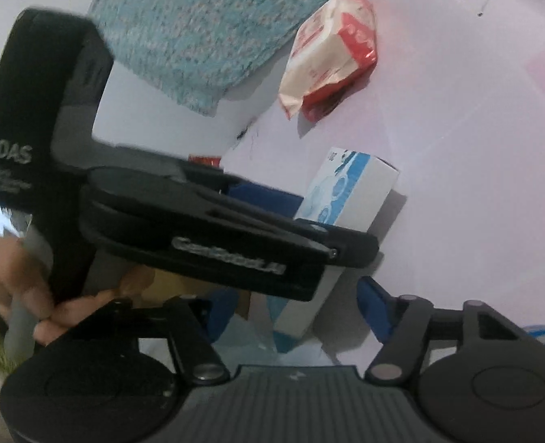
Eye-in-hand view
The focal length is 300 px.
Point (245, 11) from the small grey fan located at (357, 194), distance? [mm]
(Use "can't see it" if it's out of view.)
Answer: can't see it
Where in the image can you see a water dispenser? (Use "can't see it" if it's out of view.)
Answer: can't see it
